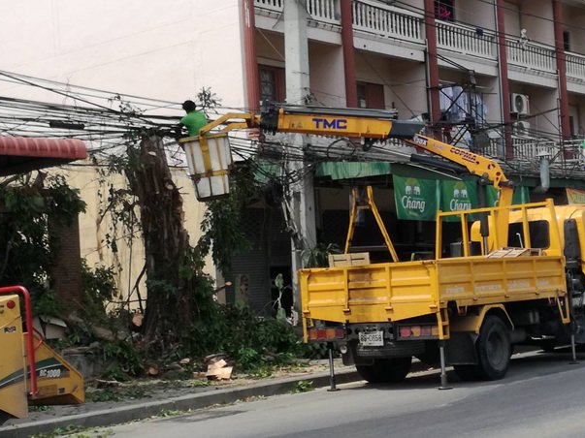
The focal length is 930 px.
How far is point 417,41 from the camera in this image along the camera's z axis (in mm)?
25410

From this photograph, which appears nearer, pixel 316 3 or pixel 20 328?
pixel 20 328

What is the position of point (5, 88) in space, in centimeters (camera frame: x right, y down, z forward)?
(-828, -376, 2687)

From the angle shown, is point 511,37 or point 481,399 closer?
point 481,399

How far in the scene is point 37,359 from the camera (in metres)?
9.90

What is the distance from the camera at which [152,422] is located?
12.0 metres

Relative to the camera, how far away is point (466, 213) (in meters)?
16.1

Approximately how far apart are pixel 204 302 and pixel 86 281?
9.06ft

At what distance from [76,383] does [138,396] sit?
3.15 meters

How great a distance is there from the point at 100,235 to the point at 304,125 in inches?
321

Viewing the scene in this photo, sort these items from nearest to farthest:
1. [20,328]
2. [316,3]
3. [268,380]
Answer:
[20,328] → [268,380] → [316,3]

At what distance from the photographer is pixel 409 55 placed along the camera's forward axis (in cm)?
2522

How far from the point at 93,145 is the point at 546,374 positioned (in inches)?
453

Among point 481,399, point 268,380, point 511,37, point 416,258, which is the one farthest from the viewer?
point 511,37

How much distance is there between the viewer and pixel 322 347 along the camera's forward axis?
56.9 feet

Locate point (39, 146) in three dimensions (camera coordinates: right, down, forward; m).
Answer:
(-3.34, -0.95, 12.30)

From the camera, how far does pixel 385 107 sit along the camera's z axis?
26.2 m

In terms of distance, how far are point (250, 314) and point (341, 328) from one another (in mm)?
3980

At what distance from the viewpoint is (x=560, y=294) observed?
50.0 ft

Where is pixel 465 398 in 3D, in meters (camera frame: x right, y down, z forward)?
(2.20, 2.30, 11.96)

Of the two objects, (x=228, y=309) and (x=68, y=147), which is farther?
(x=228, y=309)

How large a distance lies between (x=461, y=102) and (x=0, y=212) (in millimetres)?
15308

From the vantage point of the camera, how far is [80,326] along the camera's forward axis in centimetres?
1564
